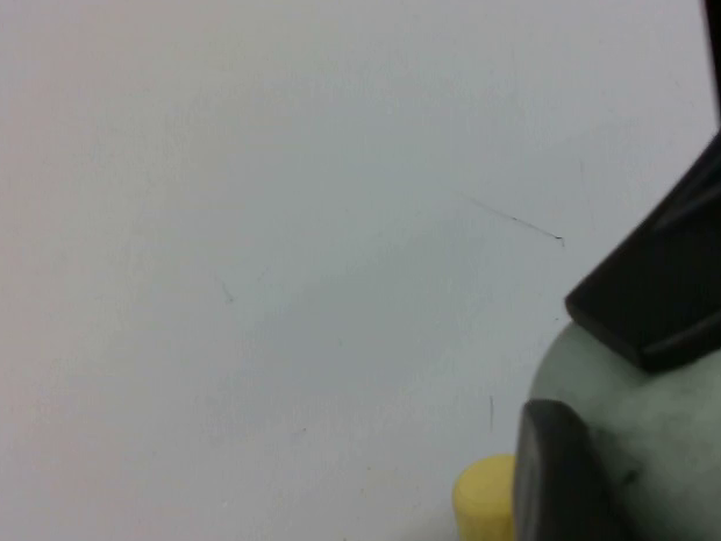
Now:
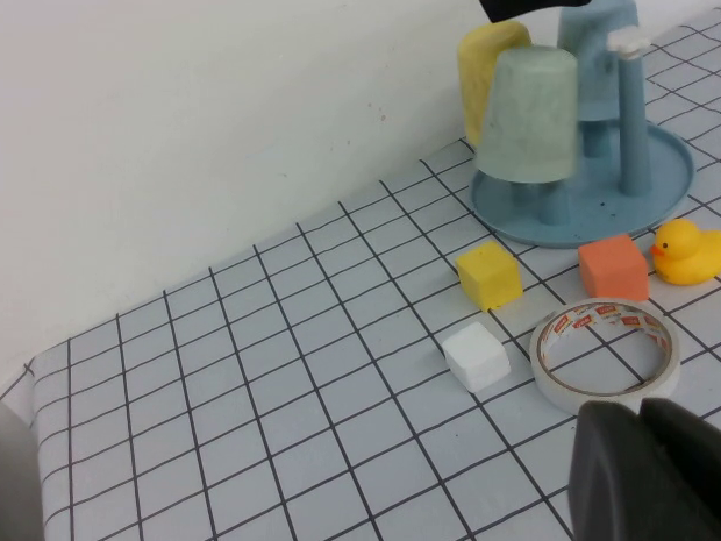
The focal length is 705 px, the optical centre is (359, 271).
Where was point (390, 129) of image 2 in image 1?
out of view
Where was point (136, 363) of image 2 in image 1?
out of view
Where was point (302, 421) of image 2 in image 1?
out of view
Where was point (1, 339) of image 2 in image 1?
out of view
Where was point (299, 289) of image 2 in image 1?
out of view
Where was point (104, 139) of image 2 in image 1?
out of view
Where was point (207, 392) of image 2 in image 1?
out of view
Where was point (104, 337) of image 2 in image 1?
out of view
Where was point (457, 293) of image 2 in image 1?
out of view
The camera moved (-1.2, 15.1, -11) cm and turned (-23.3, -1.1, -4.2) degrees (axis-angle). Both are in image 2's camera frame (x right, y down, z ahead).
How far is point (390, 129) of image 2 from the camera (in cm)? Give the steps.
Same point in image 1: out of view, so can't triangulate
Depth by eye: about 70.1 cm
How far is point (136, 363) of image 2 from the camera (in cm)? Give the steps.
Same point in image 1: out of view, so can't triangulate
Depth by eye: about 60.9 cm
